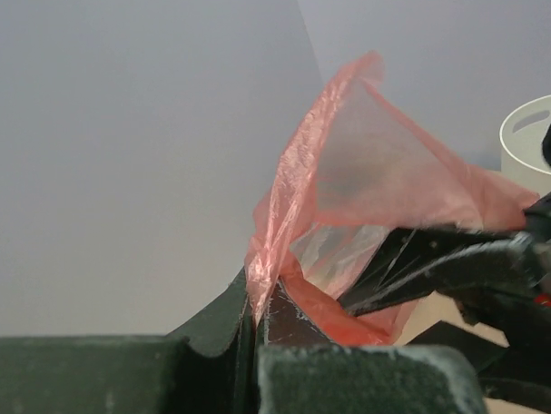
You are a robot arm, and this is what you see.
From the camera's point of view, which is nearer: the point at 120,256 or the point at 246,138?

point at 120,256

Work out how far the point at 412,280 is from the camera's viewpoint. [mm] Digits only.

197

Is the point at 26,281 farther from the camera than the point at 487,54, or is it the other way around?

point at 487,54

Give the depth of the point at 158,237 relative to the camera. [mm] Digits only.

655

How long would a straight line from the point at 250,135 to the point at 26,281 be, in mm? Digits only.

480

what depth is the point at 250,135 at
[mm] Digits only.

773

